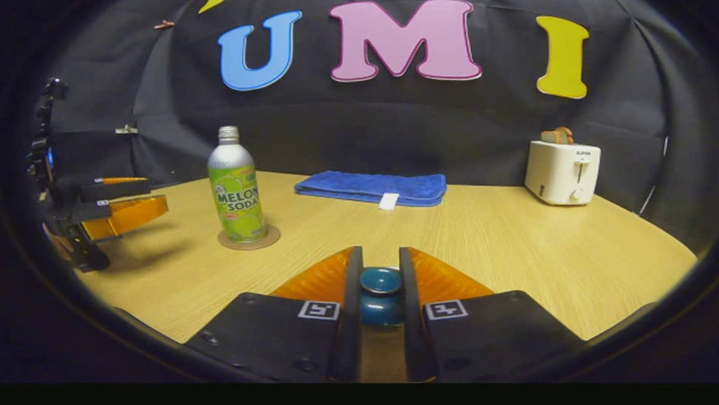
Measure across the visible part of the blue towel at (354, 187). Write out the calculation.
True size ~ 35.1 cm
Edges: (295, 186), (444, 190)
Size in pixels = sqrt((444 - 295)**2 + (190 - 186)**2) = 149 px
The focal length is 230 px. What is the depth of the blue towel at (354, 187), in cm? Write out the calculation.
Distance = focal length * true size / size in pixels = 230 * 35.1 / 149 = 54.2 cm
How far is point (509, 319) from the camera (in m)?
0.048
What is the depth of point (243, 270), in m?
0.196
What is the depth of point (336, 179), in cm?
58.2
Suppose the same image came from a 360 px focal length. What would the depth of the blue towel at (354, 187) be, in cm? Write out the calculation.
Distance = focal length * true size / size in pixels = 360 * 35.1 / 149 = 84.8 cm
